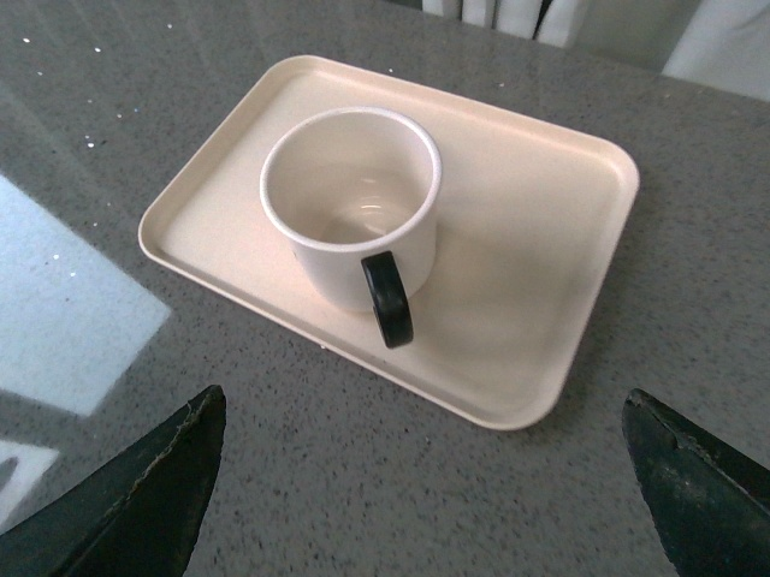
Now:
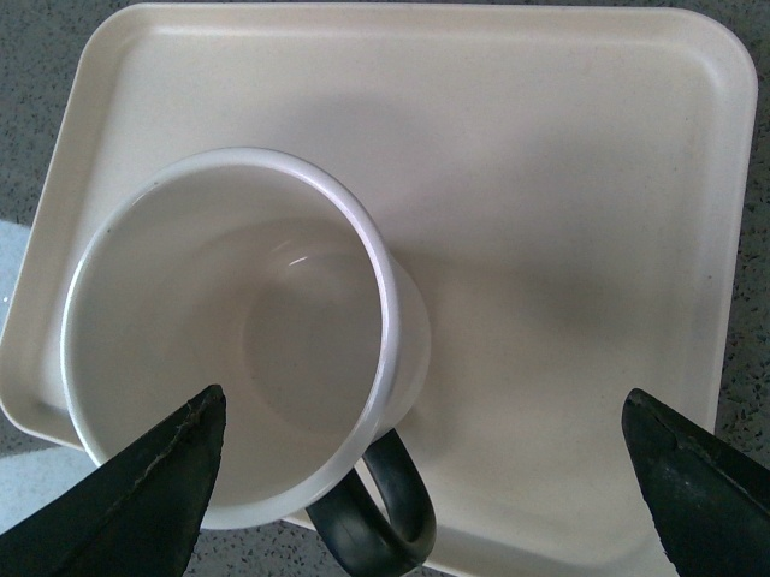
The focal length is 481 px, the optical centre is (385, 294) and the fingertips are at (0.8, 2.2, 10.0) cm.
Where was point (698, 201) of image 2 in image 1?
[599, 235]
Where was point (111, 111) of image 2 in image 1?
[271, 104]
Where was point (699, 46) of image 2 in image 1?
[616, 162]
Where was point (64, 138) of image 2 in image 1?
[240, 107]
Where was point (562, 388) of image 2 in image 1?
[501, 312]
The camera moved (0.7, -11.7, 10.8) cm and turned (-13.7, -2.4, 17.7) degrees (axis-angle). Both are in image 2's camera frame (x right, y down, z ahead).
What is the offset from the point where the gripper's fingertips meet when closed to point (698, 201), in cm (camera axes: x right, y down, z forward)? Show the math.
In image 1: (599, 235)
Lens distortion: small
With the camera's turn undone = (599, 235) rotated by (13.7, 2.4, -17.7) degrees = (592, 38)
Parallax in y = 38 − 201 = -163 px
Pixels from centre = 38 − 294 = -256 px
Depth = (focal length × move down − pixels from centre × move ahead) / parallax = (481 × (-11.7) − (-256) × 10.8) / (-163) = (-5627.7 − (-2764.8)) / (-163) = -2862.9 / (-163) = 17.6 cm
Right of the camera = (x − centre x) × depth / focal length = (698 − 385) × 17.6 / 481 = 11.5 cm
Down from the camera = (y − centre y) × depth / focal length = (201 − 294) × 17.6 / 481 = -3.4 cm
From the fingertips = (right, down, depth) − fingertips = (11.5, -3.4, 17.6) − (0.8, 2.2, 10.0) = (10.7, -5.6, 7.6) cm
If I closed now, would that point be between the fingertips? no
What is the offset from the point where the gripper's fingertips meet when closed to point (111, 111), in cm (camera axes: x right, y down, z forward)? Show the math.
In image 1: (271, 104)
Lens distortion: small
With the camera's turn undone = (271, 104) rotated by (13.7, 2.4, -17.7) degrees = (202, 8)
Parallax in y = 8 − 111 = -103 px
Pixels from centre = 8 − 294 = -286 px
Depth = (focal length × move down − pixels from centre × move ahead) / parallax = (481 × (-11.7) − (-286) × 10.8) / (-103) = (-5627.7 − (-3088.8)) / (-103) = -2538.9 / (-103) = 24.6 cm
Right of the camera ≈ -14.2 cm
Down from the camera ≈ -9.5 cm
From the fingertips = (right, down, depth) − fingertips = (-14.2, -9.5, 24.6) − (0.8, 2.2, 10.0) = (-15.0, -11.7, 14.6) cm
If I closed now, would that point be between the fingertips? no
